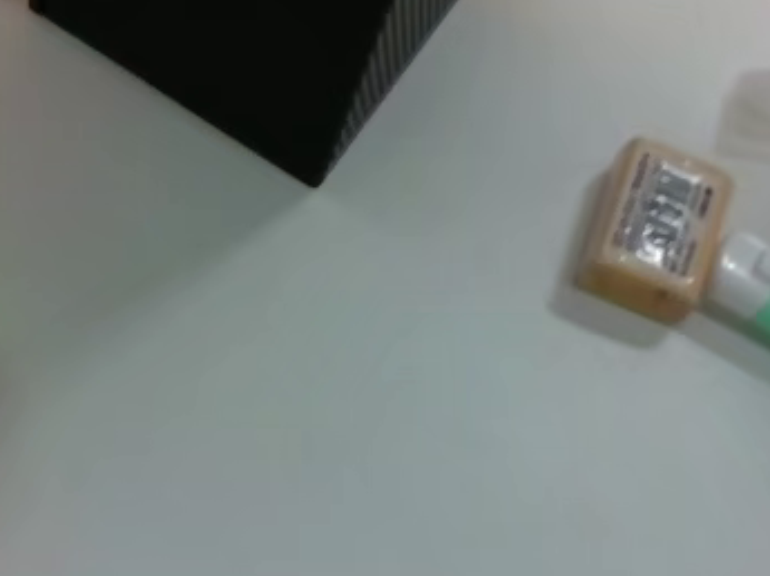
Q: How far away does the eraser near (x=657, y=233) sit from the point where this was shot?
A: The distance between the lens and the eraser near (x=657, y=233) is 26.8 centimeters.
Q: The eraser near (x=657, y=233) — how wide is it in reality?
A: Edge to edge, the eraser near (x=657, y=233) spans 2.5 centimeters.
